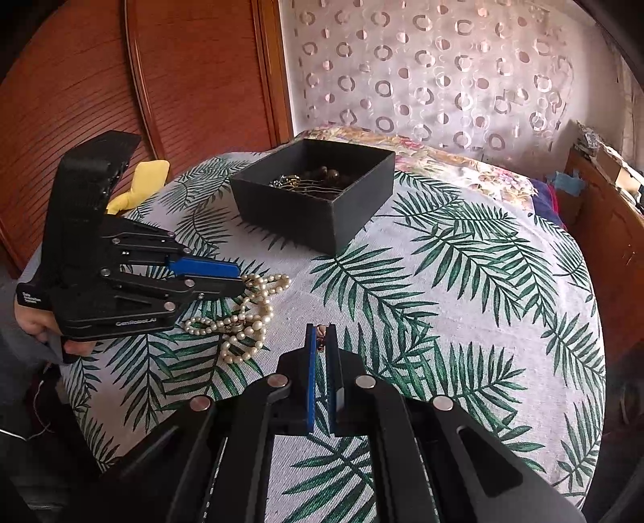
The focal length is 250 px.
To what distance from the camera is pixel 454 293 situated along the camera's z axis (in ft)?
0.585

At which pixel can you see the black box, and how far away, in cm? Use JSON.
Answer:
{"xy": [290, 217], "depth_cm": 21.3}

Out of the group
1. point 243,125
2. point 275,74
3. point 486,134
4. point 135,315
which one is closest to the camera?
point 135,315

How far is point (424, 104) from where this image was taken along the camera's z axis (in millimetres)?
1488

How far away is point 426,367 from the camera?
0.142 meters

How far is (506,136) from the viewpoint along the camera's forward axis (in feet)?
4.224

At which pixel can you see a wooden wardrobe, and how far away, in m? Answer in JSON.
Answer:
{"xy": [180, 80], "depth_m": 0.654}

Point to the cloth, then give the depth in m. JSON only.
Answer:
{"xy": [463, 305], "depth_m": 0.169}

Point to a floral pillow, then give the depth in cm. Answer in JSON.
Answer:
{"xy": [442, 161], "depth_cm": 105.1}

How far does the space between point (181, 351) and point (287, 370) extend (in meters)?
0.122

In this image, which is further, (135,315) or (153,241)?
(153,241)

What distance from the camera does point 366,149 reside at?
0.253 meters

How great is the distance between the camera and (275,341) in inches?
6.55

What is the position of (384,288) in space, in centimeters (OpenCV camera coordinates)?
(4.9, 1.3, 18.7)

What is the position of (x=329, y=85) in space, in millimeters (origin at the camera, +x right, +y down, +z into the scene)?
(77, -1622, 1721)

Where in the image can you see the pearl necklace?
(241, 325)

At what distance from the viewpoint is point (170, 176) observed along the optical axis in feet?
2.720

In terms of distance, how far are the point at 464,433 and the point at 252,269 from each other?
202mm

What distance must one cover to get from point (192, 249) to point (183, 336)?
0.370 feet

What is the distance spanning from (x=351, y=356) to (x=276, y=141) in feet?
4.945

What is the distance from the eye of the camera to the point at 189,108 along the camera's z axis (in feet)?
2.503

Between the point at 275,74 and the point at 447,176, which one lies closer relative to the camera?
the point at 447,176
